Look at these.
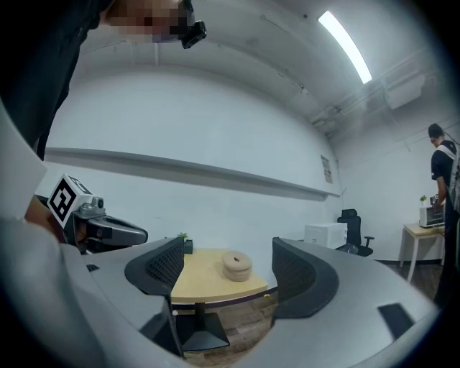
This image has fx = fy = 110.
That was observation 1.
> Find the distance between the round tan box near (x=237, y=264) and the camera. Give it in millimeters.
approx. 523 mm
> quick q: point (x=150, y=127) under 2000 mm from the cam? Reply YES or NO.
YES
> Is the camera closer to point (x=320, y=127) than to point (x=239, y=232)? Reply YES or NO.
NO
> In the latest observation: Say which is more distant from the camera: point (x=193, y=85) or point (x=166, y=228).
point (x=193, y=85)
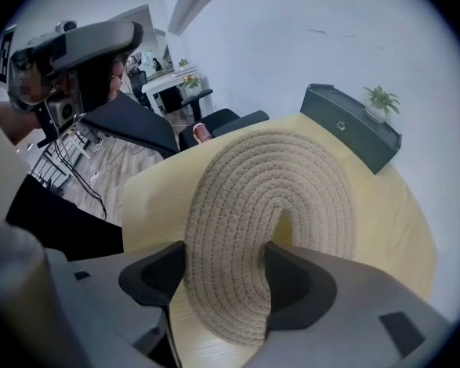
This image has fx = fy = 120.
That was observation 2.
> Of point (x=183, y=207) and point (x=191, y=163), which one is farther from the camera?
point (x=191, y=163)
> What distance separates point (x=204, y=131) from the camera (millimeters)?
approx. 641 mm
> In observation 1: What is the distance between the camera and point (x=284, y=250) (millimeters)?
approx. 66 mm
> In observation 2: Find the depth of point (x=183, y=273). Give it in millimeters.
approx. 75 mm
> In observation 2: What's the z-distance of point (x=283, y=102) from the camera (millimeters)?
approx. 442 mm
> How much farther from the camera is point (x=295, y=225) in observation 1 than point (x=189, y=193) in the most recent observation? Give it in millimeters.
1086 mm
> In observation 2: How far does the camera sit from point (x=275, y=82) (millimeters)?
approx. 408 mm
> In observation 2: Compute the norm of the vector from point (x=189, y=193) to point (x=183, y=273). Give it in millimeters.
approx. 121 mm
